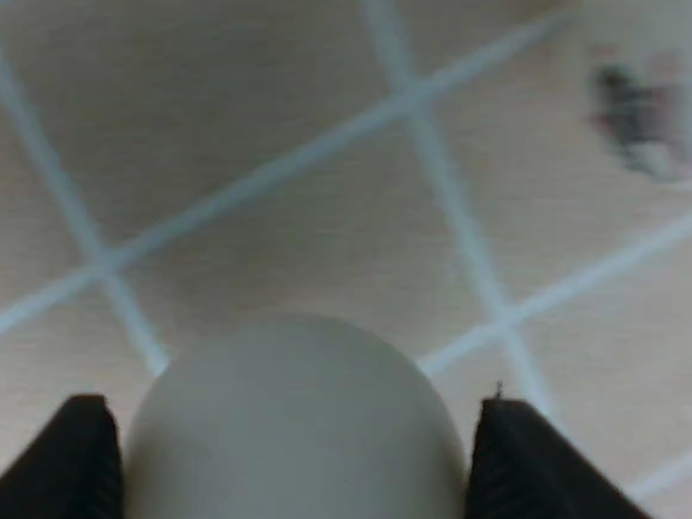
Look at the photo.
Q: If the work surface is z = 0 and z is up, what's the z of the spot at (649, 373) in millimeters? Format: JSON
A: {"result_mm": 0}
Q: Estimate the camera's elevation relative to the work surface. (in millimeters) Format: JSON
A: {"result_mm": 141}
